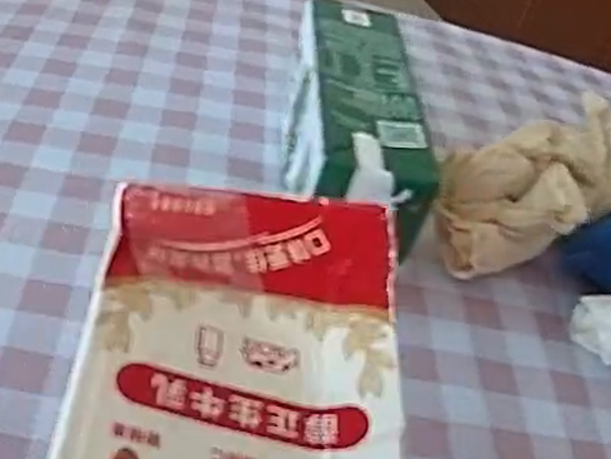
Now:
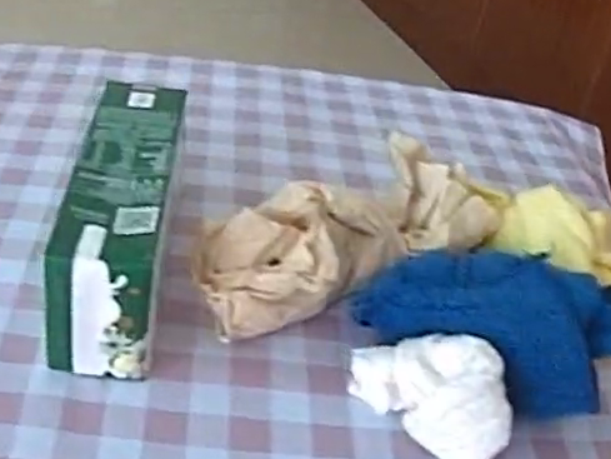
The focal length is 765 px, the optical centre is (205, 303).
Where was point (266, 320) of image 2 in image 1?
[501, 259]
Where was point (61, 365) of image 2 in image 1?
hidden
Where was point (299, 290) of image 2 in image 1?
[545, 229]
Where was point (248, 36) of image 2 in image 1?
hidden
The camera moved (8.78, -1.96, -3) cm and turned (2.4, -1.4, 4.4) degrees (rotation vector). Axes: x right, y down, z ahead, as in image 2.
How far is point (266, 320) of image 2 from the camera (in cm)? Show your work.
In image 1: (501, 259)
Lens distortion: too large to triangulate
Depth by eye ≈ 28.1 cm
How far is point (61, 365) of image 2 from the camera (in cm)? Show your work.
In image 1: hidden, so can't triangulate
Depth by eye ≈ 27.4 cm
